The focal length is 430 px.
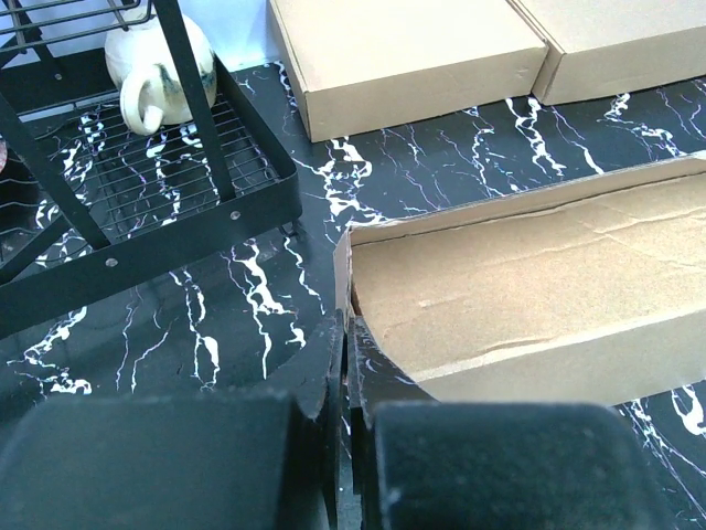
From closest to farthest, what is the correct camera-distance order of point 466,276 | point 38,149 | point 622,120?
1. point 466,276
2. point 38,149
3. point 622,120

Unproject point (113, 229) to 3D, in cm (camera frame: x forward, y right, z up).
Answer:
(39.9, -22.6, 3.7)

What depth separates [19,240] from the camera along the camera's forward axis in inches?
15.58

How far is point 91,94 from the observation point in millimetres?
474

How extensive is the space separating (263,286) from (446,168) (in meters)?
0.218

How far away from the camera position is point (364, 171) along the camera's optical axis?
1.426 ft

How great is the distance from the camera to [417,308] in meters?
0.158

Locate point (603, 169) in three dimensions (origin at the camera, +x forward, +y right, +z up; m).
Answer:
(0.434, 0.254, 0.101)

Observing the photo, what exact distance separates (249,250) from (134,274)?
98mm

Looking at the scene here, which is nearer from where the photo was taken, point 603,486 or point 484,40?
point 603,486

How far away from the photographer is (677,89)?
49.5cm

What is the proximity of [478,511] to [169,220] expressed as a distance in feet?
1.394

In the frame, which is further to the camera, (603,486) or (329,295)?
(329,295)

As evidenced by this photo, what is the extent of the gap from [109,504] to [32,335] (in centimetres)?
40.6

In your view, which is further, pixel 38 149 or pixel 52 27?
pixel 52 27

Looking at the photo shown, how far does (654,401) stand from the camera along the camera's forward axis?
0.318 meters

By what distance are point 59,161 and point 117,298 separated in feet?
0.625

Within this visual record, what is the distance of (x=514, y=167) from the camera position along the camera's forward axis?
43.6 centimetres

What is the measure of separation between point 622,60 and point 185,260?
19.16 inches

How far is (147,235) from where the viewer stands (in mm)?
309

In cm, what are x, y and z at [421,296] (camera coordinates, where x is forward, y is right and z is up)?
(16.0, 2.5, -1.0)

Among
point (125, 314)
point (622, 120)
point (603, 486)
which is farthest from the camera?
point (622, 120)

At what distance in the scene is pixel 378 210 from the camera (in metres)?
0.410
